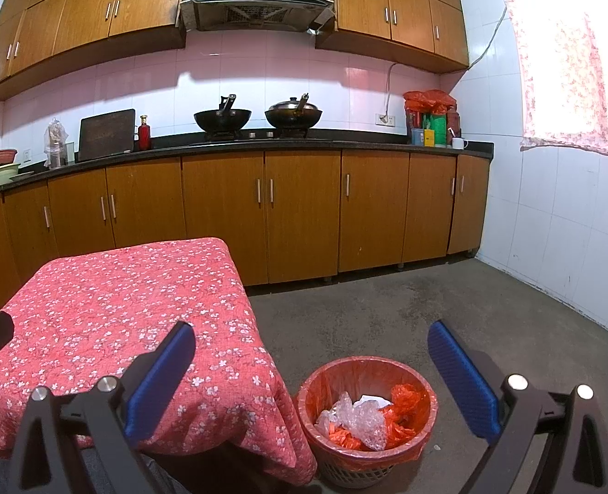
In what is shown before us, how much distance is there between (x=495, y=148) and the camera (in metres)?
1.545

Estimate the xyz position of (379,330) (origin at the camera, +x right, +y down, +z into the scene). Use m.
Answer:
(0.325, 0.360, 1.159)

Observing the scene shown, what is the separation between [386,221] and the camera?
1.520m

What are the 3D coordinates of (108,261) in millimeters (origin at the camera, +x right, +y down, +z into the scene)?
(-485, 36, 580)

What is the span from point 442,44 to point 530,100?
0.745m

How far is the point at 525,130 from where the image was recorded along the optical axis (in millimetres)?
1266

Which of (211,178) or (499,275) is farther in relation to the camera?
(499,275)

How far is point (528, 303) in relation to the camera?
3.951 ft

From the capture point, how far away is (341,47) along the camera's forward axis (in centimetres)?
158.9

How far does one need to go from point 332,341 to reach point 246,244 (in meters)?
0.611

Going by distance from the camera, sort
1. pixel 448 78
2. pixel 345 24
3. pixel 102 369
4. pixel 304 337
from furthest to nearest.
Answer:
1. pixel 448 78
2. pixel 345 24
3. pixel 304 337
4. pixel 102 369

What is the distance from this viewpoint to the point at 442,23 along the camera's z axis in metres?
1.395

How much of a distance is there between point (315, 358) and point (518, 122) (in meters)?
1.840

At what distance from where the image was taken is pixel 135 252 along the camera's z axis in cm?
64.0

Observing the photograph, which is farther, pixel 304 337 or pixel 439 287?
pixel 439 287

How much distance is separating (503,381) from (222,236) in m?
1.316

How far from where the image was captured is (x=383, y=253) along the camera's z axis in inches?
62.33

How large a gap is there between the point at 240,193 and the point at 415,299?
1.019m

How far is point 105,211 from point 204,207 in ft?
1.647

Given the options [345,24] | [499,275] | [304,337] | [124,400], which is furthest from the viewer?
[499,275]

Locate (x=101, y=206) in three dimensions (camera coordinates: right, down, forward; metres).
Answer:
(-0.954, -0.189, 1.071)

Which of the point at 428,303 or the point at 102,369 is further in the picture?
the point at 428,303

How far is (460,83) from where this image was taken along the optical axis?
170.4cm
